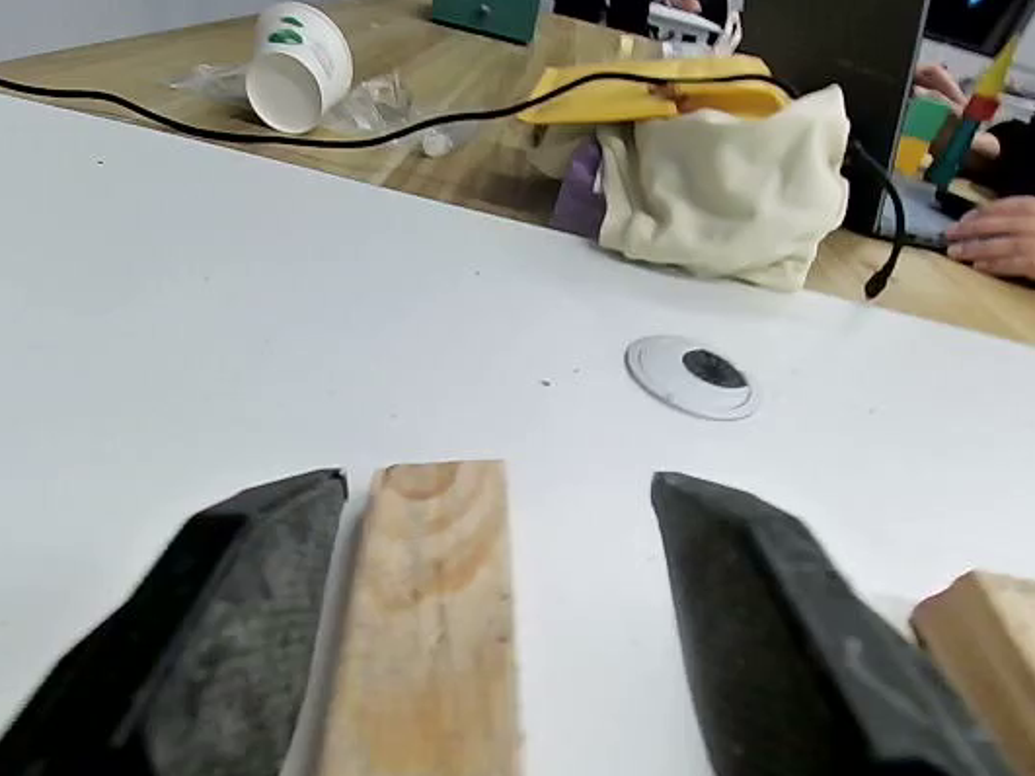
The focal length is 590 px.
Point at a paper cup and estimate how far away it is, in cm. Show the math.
Pixel: (301, 65)
Edge pixels: (254, 59), (351, 79)
Size in the image = √((351 - 254)² + (79 - 59)²) = 99 px
Physical size ≈ 6.9 cm
Depth = focal length × physical size / size in the image = 590 × 6.9 / 99 = 41.1 cm
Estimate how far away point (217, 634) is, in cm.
6.0
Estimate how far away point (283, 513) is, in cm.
7.6
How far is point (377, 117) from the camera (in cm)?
48.6
